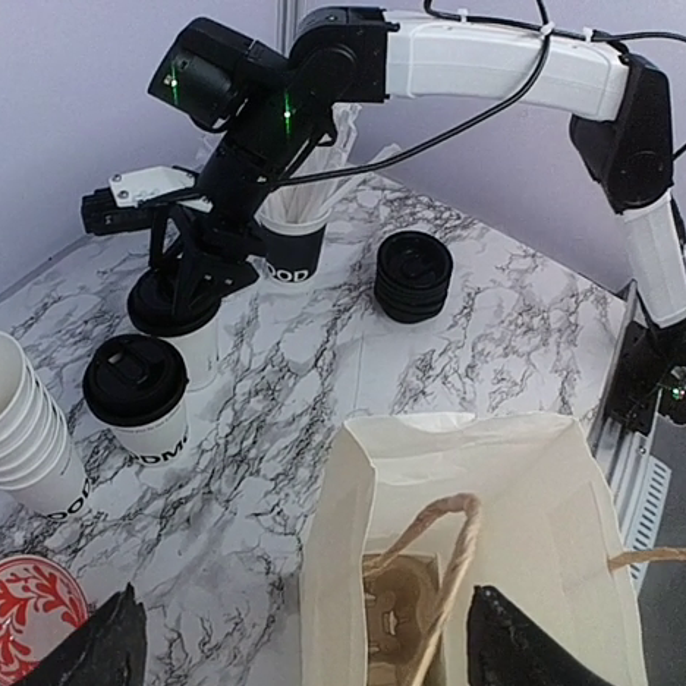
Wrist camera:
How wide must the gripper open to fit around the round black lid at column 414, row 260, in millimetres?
88mm
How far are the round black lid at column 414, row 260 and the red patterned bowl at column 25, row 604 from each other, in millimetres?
550mm
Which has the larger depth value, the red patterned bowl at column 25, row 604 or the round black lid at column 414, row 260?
The round black lid
